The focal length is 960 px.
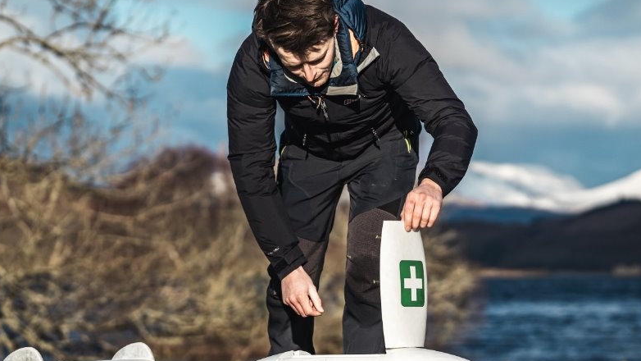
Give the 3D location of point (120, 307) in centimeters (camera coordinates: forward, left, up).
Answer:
(2142, 442, -281)

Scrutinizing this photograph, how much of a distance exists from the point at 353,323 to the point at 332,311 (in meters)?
27.2

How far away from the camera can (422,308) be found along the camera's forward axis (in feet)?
16.9

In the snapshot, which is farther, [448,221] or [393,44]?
[448,221]

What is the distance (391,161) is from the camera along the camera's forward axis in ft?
18.1

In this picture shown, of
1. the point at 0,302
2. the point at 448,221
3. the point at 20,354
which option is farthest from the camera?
the point at 448,221

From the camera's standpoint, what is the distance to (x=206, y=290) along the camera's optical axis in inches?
956

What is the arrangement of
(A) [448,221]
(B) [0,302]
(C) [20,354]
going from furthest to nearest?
(A) [448,221], (B) [0,302], (C) [20,354]

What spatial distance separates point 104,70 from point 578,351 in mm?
42111

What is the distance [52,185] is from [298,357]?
49.4 ft

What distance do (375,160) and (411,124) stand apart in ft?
1.09

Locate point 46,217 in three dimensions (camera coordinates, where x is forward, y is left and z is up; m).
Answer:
(19.27, 5.43, -0.73)

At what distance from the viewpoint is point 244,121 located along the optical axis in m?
5.28

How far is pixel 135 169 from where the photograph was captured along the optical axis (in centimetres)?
1973

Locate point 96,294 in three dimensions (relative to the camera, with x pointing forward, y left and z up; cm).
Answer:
(2080, 481, -244)

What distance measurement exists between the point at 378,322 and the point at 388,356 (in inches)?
16.9

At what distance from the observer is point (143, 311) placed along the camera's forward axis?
67.5ft

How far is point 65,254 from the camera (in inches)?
777

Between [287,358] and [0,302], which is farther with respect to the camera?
[0,302]

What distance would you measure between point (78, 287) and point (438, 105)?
53.4 feet

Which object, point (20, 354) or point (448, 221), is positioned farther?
point (448, 221)

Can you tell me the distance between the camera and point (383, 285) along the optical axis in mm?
5050

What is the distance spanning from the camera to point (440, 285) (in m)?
35.4
